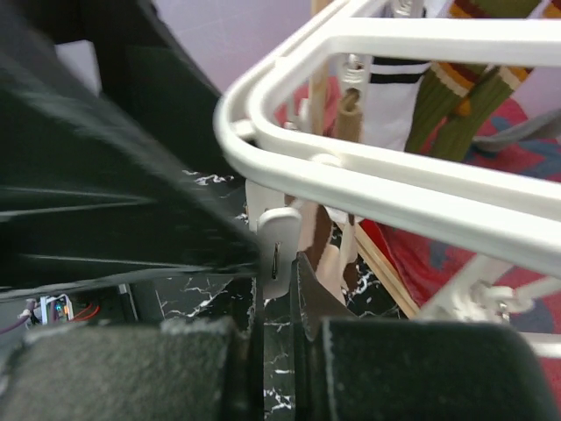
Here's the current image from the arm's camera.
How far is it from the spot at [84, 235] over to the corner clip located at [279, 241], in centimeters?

5.6 centimeters

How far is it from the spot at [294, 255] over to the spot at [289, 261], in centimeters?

0.3 centimeters

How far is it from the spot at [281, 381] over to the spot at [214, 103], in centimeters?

41.9 centimeters

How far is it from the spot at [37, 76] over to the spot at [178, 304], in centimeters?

50.9 centimeters

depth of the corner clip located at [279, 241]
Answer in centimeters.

11.3 centimeters

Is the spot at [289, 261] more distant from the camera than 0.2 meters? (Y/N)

N

